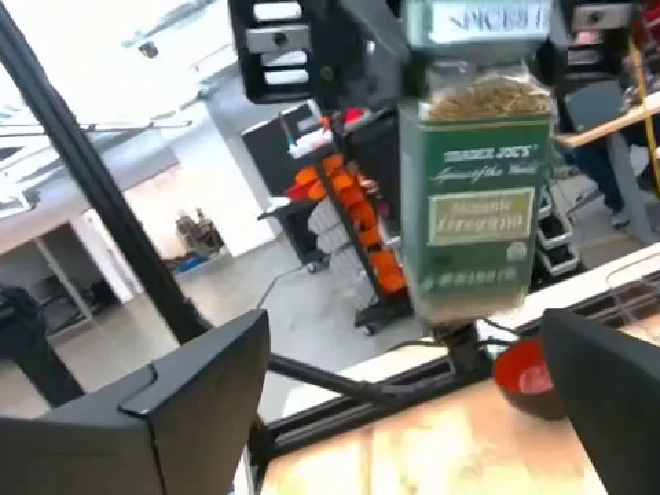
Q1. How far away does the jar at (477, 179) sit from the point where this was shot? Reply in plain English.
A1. The camera is 0.12 metres from the jar at (477, 179).

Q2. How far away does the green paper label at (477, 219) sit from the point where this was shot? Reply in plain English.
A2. The camera is 0.13 metres from the green paper label at (477, 219).

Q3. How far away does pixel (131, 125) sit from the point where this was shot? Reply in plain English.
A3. The camera is 5.17 metres from pixel (131, 125).

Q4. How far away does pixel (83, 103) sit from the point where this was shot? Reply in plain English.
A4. The camera is 4.58 metres from pixel (83, 103).

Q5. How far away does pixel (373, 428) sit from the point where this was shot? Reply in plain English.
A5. The camera is 0.67 metres from pixel (373, 428).

